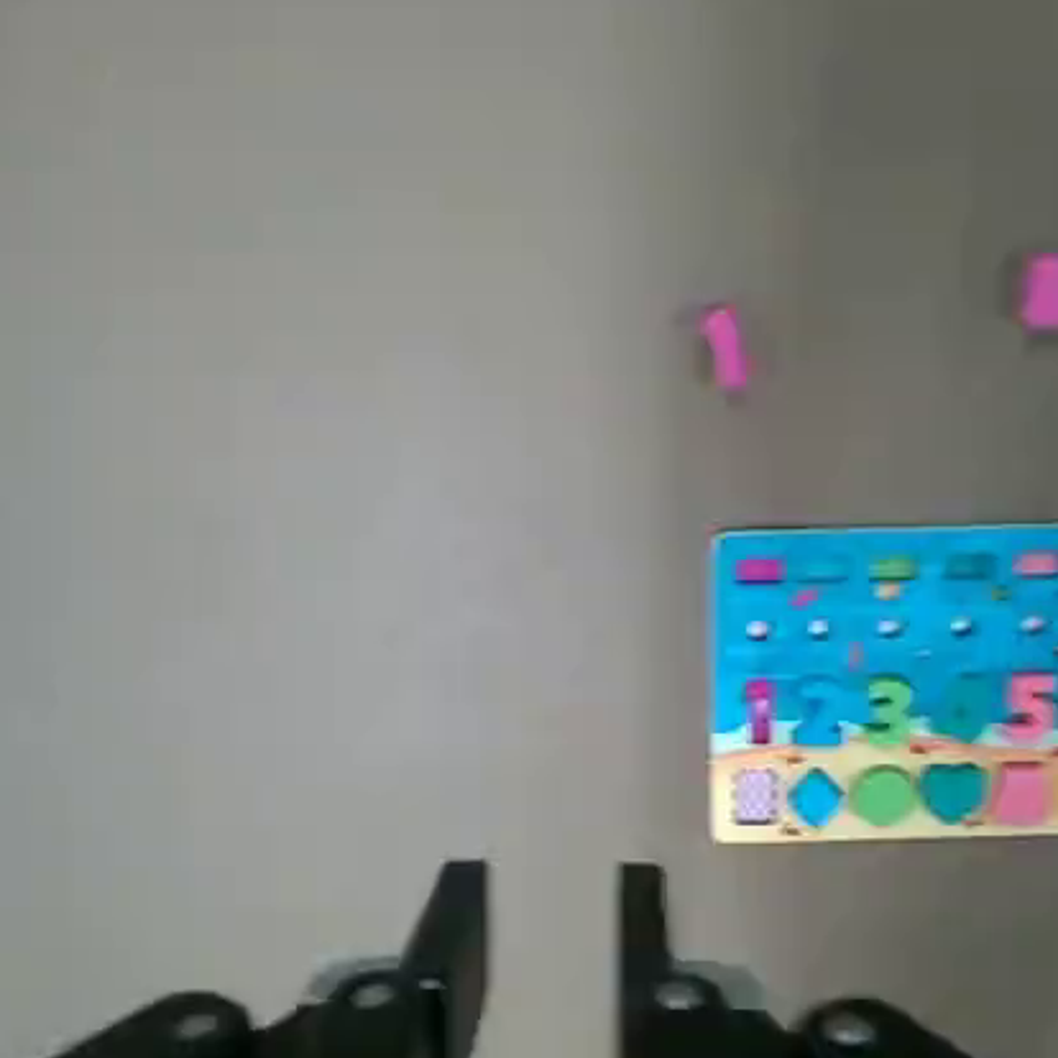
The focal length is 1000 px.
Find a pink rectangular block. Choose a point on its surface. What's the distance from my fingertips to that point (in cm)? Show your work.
Where the fingertips would meet: pixel (555, 916), depth: about 15.6 cm
Pink rectangular block: pixel (1054, 305), depth: about 48.6 cm
Forward = object depth - fingertip depth = 48.6 - 15.6 = 33.0 cm
Right of the fingertips: about 22.8 cm
Down from the fingertips: about -19.3 cm
Distance = sqrt(forward^2 + right^2 + down^2) = sqrt(33.0^2 + 22.8^2 + (-19.3)^2) = 44.5 cm
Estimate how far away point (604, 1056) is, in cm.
60.6
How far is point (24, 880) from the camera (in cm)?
57.6
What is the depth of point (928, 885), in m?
0.577
